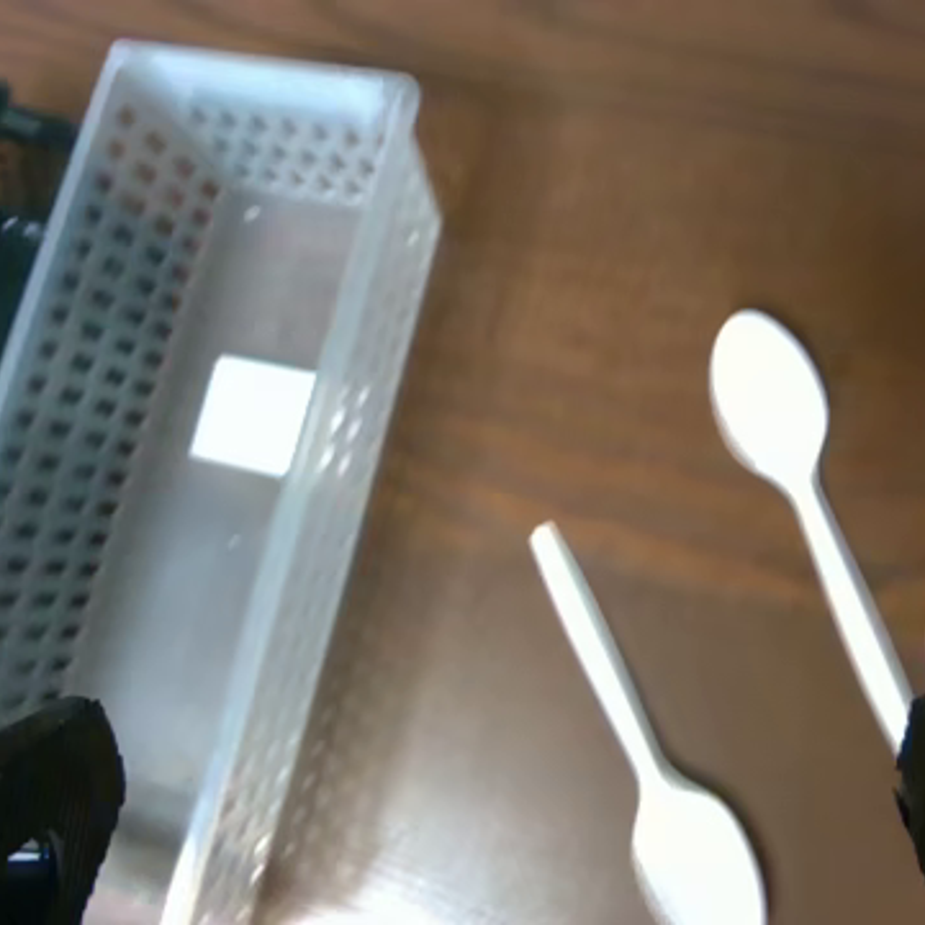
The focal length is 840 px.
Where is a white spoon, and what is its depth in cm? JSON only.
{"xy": [766, 381], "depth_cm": 32.4}
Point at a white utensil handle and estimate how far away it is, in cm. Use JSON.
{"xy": [561, 574], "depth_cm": 33.0}
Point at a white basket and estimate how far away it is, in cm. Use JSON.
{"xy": [145, 553], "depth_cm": 36.5}
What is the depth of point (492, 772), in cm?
32.3
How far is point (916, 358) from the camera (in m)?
0.316
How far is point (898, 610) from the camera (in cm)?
30.3
